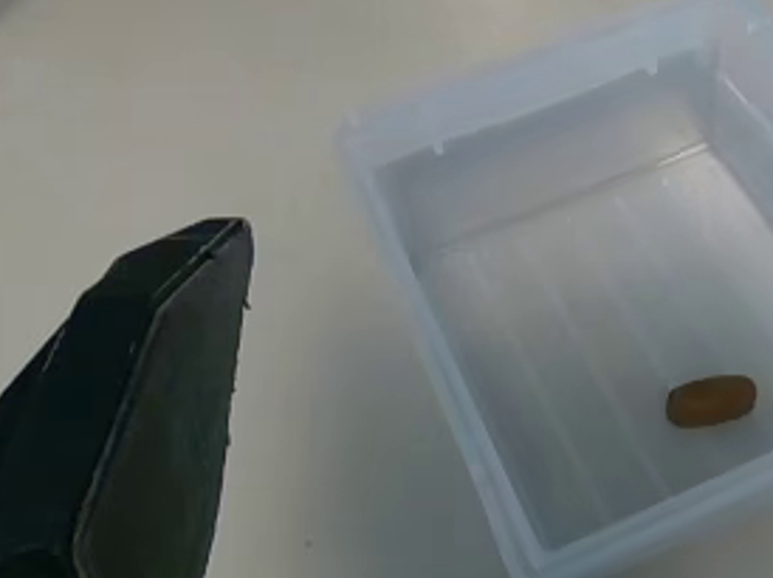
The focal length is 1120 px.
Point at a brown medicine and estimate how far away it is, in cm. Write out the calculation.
Location: (709, 398)
Edges: (668, 408), (757, 395)
Size in pixels = √((757 - 668)² + (408 - 395)²) = 90 px
Physical size ≈ 2.0 cm
Distance from the camera = focal length × physical size / size in pixels = 1120 × 2.0 / 90 = 24.9 cm
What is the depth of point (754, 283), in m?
0.270
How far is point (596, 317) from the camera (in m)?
0.269
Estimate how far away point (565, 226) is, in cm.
28.9
